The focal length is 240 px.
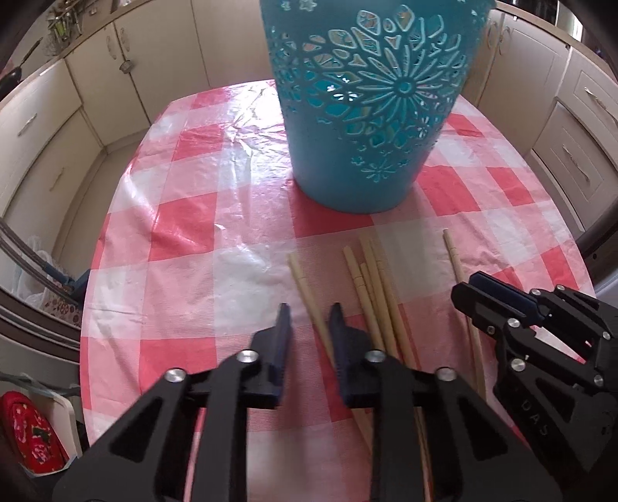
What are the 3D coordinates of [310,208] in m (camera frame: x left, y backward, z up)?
(-0.002, -0.168, 0.030)

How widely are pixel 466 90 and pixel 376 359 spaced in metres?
1.166

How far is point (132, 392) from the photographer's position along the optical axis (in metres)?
0.098

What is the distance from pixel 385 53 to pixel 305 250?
0.391 feet

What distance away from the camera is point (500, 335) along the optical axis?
0.081m

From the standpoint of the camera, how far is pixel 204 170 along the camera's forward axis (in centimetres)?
19.0

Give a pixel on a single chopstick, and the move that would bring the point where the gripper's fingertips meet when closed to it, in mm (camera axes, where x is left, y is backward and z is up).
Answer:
(452, 251), offset (-104, -17, 34)

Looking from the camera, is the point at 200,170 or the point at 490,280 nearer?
the point at 490,280

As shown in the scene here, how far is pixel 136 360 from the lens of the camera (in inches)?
4.32

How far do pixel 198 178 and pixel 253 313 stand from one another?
12.9 cm

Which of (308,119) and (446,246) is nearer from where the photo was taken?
(308,119)

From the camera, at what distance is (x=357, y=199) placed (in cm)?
15.1

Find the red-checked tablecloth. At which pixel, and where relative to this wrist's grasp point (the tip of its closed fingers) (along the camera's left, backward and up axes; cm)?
[192, 231], offset (8.3, -2.8, 4.9)

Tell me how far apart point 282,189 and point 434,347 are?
0.498 feet

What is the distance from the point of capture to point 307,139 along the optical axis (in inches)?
4.86

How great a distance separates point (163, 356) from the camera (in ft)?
0.373

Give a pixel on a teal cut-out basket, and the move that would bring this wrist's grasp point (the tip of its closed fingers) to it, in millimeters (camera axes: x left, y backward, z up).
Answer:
(367, 135), offset (-29, 28, 91)

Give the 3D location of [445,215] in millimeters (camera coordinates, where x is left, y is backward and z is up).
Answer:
(-109, -164, 28)

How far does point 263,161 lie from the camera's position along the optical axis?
0.194 m

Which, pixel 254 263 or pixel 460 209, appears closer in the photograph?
pixel 254 263
